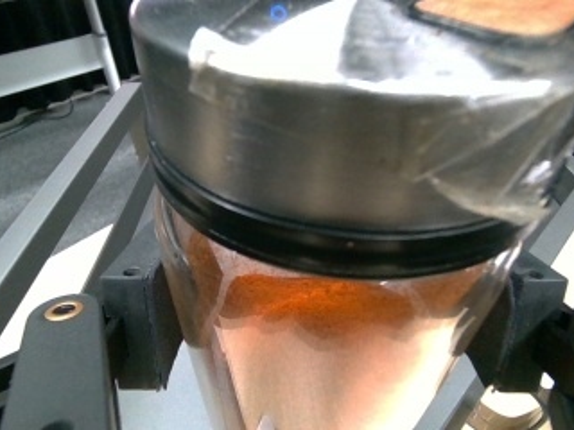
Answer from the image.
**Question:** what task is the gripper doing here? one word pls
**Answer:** Grasping

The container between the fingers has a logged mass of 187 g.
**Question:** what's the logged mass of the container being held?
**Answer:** 187 g

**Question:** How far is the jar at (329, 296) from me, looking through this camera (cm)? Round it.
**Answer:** Approximately 6 cm.

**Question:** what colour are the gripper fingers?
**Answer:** The gripper fingers are black.

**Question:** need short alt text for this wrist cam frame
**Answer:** Gripper holding a metal-lidded spice jar

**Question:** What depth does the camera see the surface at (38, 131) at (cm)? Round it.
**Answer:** Approximately 170 cm.

